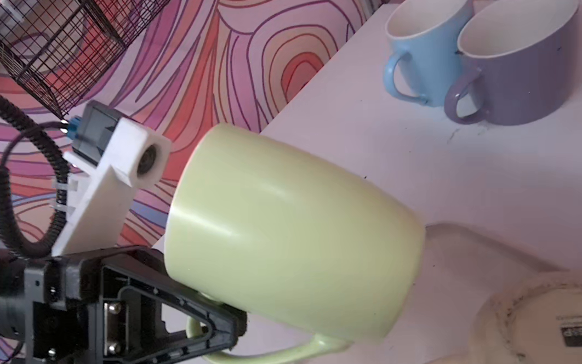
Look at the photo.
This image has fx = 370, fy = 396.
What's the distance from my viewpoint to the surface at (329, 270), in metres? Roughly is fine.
0.15 m.
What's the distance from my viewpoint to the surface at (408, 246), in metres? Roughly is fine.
0.16 m.
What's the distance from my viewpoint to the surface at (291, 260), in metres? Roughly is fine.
0.15 m.
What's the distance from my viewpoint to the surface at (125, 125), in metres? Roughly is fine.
0.19 m.
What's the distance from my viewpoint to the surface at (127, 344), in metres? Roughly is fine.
0.18 m.
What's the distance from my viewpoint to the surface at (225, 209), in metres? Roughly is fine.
0.16 m.
